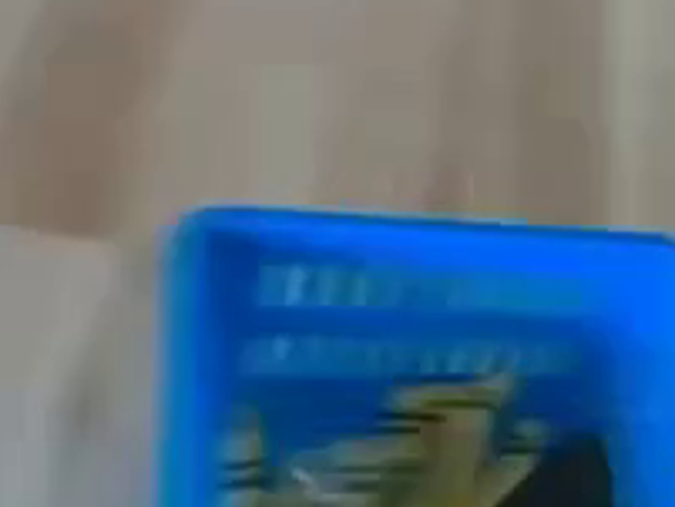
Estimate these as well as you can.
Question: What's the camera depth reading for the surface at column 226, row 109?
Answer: 31.3 cm.

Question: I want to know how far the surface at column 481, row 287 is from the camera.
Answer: 24.5 cm.

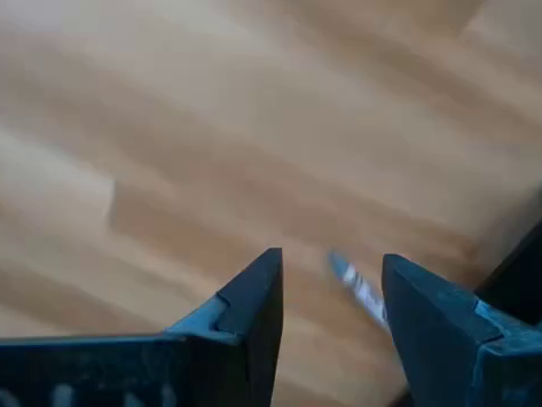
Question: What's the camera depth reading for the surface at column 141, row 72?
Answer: 17.0 cm.

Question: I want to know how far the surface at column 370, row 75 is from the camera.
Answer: 15.1 cm.

